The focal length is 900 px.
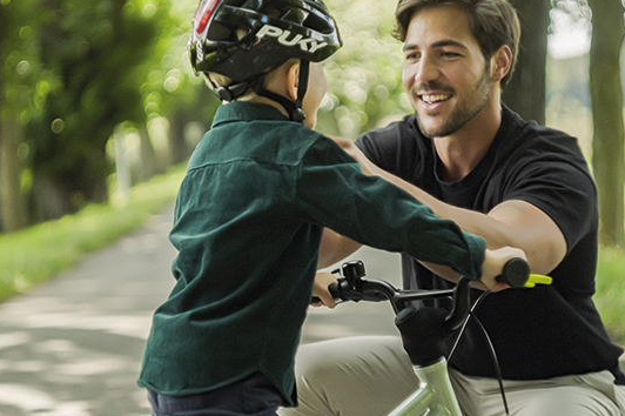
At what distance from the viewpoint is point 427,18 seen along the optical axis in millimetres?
3060

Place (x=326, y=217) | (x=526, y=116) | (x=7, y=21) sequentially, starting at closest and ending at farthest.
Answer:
(x=326, y=217), (x=526, y=116), (x=7, y=21)

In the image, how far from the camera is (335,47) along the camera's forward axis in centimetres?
224

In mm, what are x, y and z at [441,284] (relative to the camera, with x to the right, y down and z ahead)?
(425, 254, 2948)

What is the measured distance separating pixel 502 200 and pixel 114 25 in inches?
691

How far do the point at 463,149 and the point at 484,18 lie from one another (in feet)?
1.47

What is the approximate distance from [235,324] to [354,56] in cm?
2980

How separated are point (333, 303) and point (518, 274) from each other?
0.73 m

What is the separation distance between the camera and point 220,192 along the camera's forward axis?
6.65 ft

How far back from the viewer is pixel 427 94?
3041mm

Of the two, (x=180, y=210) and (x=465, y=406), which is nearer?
(x=180, y=210)

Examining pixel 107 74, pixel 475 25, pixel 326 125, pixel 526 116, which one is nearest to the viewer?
pixel 475 25

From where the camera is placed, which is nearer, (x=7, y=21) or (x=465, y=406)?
(x=465, y=406)

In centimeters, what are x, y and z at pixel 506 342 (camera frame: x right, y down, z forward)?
(59, 41, 273)

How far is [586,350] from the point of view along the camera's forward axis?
105 inches

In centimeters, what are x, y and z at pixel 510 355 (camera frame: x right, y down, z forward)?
(60, 45, 272)

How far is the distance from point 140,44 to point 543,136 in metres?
17.6

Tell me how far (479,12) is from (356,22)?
27.1m

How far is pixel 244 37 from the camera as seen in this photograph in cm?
211

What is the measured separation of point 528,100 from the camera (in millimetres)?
10602

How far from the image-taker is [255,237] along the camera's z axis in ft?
6.53

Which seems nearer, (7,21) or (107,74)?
(7,21)

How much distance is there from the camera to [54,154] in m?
18.7
